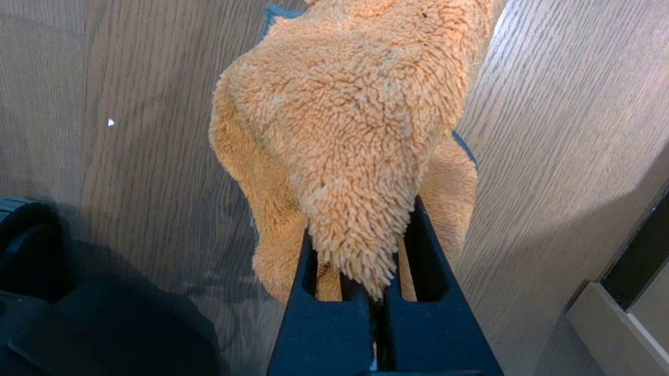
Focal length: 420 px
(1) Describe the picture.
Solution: A black gripper holds a fluffy orange cloth with blue edging above a brown wood-look floor, with a dark object at the lower left.
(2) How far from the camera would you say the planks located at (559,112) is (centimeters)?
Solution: 42.8 centimetres
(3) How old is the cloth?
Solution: Can't tell from the photo.
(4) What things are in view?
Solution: A fuzzy orange cloth, black gripper jaws, a wood-look floor, a dark object at the left, and a pale edge at the lower right.
